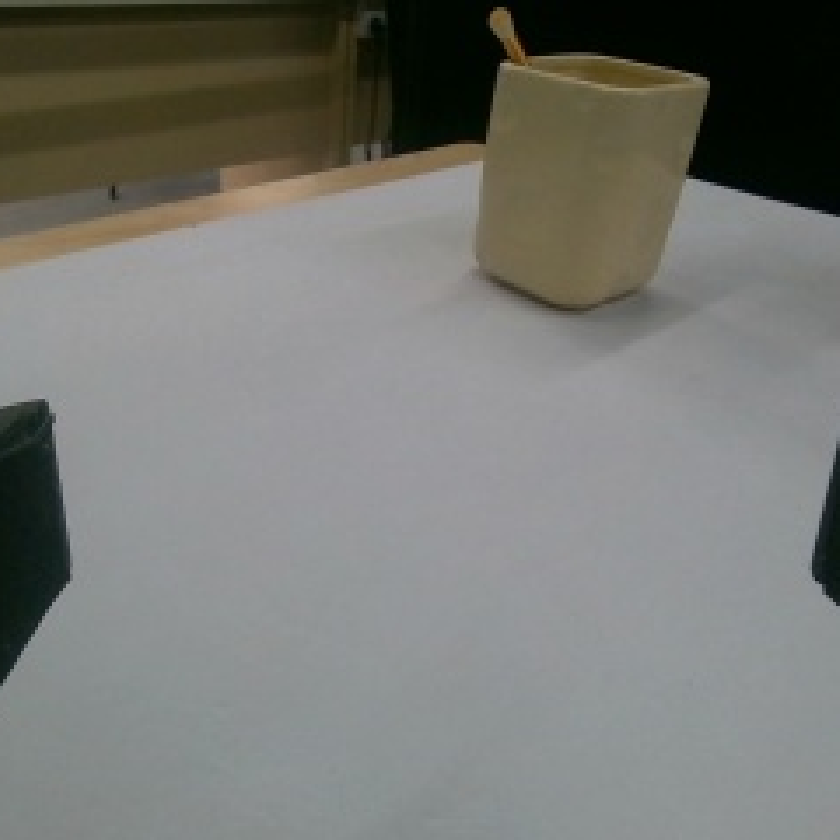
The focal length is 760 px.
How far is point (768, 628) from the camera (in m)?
0.226
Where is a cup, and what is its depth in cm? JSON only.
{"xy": [586, 173], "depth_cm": 35.5}
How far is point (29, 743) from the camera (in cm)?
18.0
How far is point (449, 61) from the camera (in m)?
1.462
